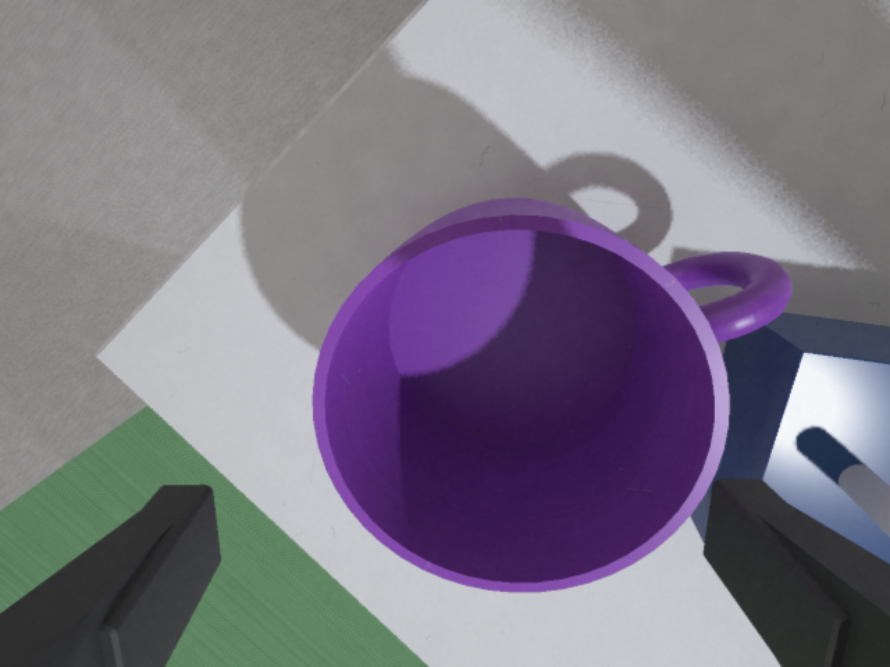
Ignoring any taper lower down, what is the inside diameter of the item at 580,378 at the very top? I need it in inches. 3.6 inches
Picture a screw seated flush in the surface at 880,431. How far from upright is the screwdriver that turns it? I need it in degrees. 0°
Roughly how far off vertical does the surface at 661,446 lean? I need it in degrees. 1°
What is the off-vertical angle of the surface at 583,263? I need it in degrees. 90°
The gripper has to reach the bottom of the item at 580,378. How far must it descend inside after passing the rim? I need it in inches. 2.8 inches
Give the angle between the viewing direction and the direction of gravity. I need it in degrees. 18°
